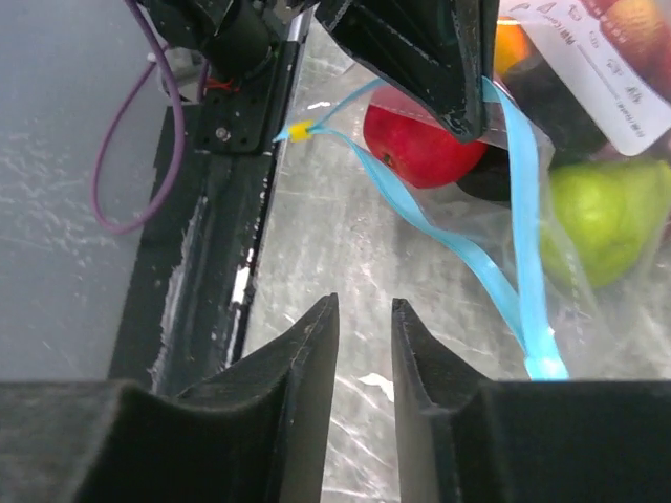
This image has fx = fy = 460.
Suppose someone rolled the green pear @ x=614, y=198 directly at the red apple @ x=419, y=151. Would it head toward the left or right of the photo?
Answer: left
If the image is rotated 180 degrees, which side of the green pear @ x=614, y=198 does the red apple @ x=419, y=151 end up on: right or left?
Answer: right
